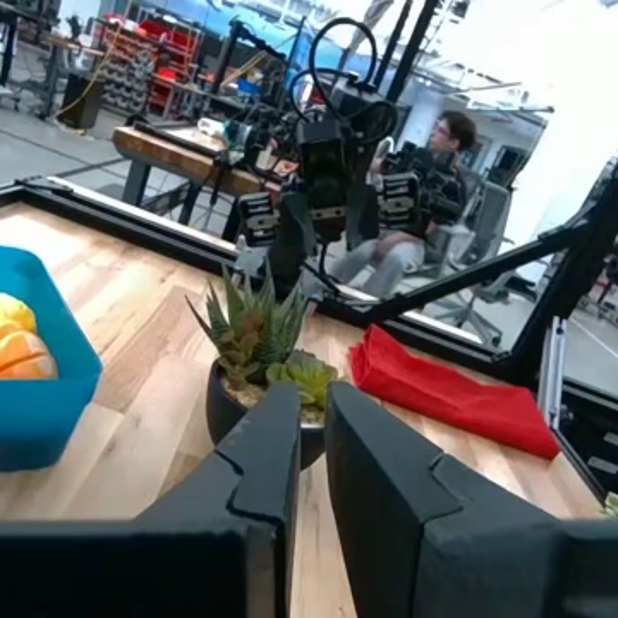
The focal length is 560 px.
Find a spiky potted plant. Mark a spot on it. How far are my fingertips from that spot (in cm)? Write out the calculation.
Where the fingertips would meet: pixel (321, 411), depth ≈ 11.0 cm
Spiky potted plant: pixel (253, 327), depth ≈ 38.6 cm
Forward = object depth − fingertip depth = 38.6 − 11.0 = 27.6 cm
Right of the fingertips ≈ -2.2 cm
Down from the fingertips ≈ -1.0 cm
Straight-line distance = √(forward² + right² + down²) = √(27.6² + (-2.2)² + (-1.0)²) = 27.7 cm
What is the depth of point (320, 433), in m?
0.370
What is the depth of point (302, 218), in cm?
66.8
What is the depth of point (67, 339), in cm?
36.1
